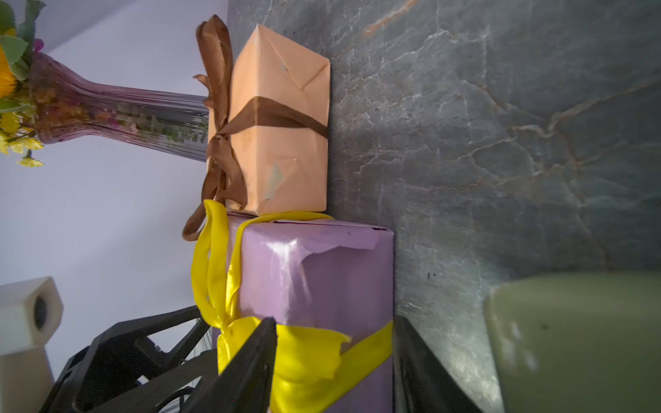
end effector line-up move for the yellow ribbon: left by 0.006 meters and down by 0.019 meters
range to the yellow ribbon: 0.097 meters
